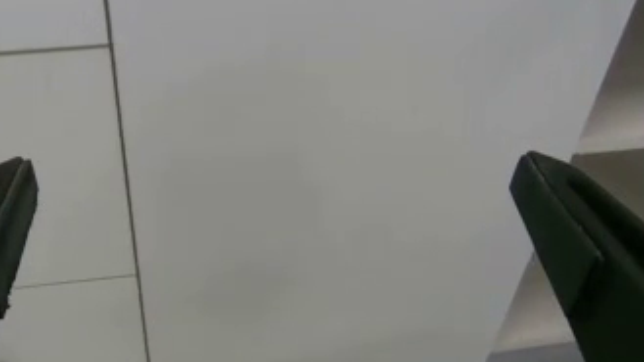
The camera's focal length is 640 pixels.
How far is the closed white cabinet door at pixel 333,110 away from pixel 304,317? around 23.0 centimeters
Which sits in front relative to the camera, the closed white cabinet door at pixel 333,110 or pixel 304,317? the closed white cabinet door at pixel 333,110
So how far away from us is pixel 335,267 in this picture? around 60.4 centimeters
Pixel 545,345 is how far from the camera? around 85.0 centimeters
